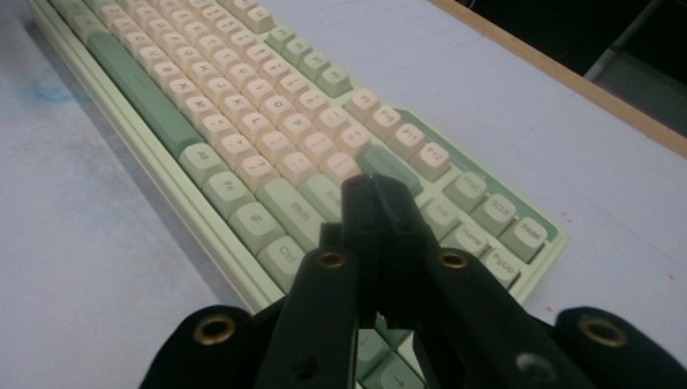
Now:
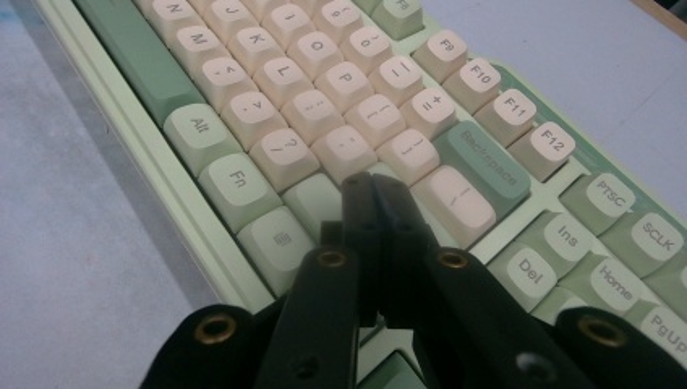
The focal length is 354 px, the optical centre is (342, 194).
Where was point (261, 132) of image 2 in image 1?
[242, 158]
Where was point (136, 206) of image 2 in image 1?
[160, 213]
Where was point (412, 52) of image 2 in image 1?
[343, 105]
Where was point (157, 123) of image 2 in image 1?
[175, 157]
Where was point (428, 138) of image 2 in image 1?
[351, 157]
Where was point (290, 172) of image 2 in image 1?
[261, 180]
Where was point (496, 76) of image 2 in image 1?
[397, 116]
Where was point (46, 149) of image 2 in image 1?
[98, 180]
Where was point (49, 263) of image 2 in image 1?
[105, 249]
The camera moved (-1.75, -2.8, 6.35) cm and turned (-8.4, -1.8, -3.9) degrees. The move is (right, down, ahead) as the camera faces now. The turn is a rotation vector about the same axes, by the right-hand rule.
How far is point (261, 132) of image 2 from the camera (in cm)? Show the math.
Same point in image 1: (242, 158)
Lens distortion: small
Corrected for the turn = (242, 158) rotated by (8.4, 1.8, 3.9) degrees = (256, 98)
Disparity in y = 98 − 132 = -34 px
Pixels from centre = 98 − 194 = -96 px
Depth = (focal length × move down − pixels from centre × move ahead) / disparity = (354 × (-2.8) − (-96) × 6.35) / (-34) = (-991.2 − (-609.6)) / (-34) = -381.6 / (-34) = 11.2 cm
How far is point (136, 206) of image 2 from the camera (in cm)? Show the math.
Same point in image 1: (160, 213)
Lens distortion: small
Corrected for the turn = (160, 213) rotated by (8.4, 1.8, 3.9) degrees = (174, 149)
Disparity in y = 149 − 206 = -57 px
Pixels from centre = 149 − 194 = -45 px
Depth = (focal length × move down − pixels from centre × move ahead) / disparity = (354 × (-2.8) − (-45) × 6.35) / (-57) = (-991.2 − (-285.75)) / (-57) = -705.45 / (-57) = 12.4 cm
